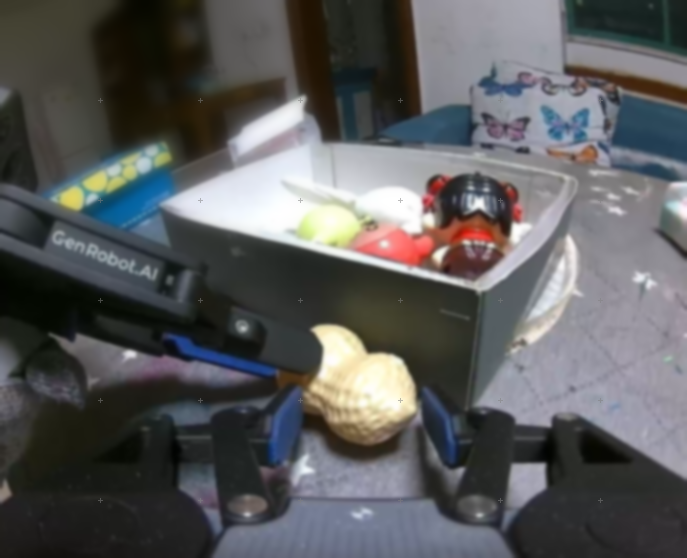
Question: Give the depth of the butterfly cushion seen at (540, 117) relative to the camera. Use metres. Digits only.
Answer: 1.33

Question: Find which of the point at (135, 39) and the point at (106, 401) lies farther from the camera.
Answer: point at (135, 39)

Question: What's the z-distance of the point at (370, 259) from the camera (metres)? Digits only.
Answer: 0.17

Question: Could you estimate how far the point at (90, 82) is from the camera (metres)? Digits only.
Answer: 3.35

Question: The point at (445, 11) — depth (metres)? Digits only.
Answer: 1.64

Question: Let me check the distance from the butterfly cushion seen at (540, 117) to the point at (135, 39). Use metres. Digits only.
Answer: 4.14

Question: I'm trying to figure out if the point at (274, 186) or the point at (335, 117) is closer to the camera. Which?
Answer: point at (274, 186)

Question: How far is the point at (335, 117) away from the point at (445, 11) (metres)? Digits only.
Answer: 1.20

